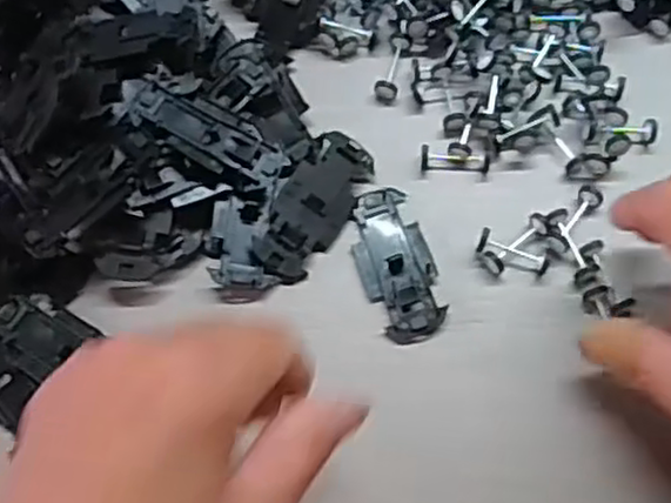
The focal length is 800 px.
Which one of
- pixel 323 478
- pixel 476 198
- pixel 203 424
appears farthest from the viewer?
pixel 476 198

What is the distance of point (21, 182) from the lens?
1.095 ft

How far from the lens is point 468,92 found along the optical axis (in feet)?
1.184

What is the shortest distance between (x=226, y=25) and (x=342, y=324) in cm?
15.6

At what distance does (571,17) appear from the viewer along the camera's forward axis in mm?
367

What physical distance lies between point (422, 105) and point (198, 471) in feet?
0.707

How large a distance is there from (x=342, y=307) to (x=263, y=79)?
0.354 feet

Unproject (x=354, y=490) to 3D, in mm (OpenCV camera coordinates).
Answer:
(7, 93, 313)

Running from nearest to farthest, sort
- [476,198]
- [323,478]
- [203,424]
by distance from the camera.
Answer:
[203,424]
[323,478]
[476,198]

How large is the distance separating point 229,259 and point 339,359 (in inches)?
2.42

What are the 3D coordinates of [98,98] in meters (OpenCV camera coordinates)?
(-0.098, -0.063, 0.333)

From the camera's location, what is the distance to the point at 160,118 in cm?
33.2

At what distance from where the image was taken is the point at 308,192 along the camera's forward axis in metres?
0.340

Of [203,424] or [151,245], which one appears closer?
[203,424]

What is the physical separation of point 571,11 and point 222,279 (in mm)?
203

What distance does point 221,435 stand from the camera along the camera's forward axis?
0.204 m

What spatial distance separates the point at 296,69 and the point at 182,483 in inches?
8.81

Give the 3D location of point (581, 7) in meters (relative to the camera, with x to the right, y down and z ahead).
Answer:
(0.114, -0.113, 0.371)

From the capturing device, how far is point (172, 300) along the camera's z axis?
1.109 ft

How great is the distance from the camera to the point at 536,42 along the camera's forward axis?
0.365 metres

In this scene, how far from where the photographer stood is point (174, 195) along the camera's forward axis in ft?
1.089

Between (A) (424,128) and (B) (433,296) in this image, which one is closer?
(B) (433,296)

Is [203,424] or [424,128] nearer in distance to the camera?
[203,424]
